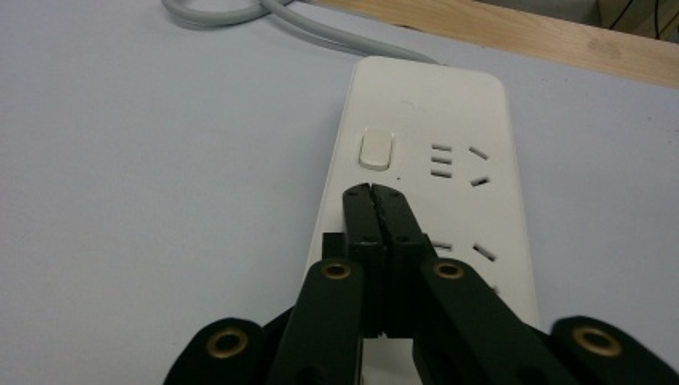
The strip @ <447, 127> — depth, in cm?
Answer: Approximately 14.0 centimeters
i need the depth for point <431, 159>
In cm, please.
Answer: Approximately 13.1 centimeters
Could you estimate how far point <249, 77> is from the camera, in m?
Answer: Approximately 0.193 meters
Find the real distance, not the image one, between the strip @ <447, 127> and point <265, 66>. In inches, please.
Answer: Approximately 4.5 inches
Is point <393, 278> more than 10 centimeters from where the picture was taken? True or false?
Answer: False
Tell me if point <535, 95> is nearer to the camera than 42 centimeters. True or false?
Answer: True
